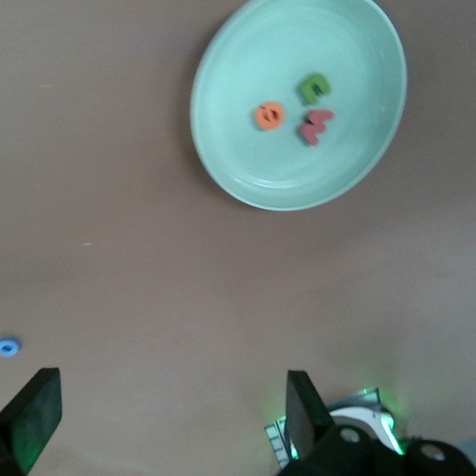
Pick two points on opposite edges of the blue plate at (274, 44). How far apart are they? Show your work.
Actual span: about 20.1 cm
Edges: (190, 105), (403, 105)
Apparent span = 403 - 190 = 213 px
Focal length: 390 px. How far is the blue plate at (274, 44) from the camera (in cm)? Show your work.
Distance = focal length * actual span / apparent span = 390 * 20.1 / 213 = 36.8 cm
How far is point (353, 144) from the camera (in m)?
0.388
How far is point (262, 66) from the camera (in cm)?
34.3
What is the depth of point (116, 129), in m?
0.357
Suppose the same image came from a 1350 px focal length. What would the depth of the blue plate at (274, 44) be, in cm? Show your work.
Distance = focal length * actual span / apparent span = 1350 * 20.1 / 213 = 127.4 cm
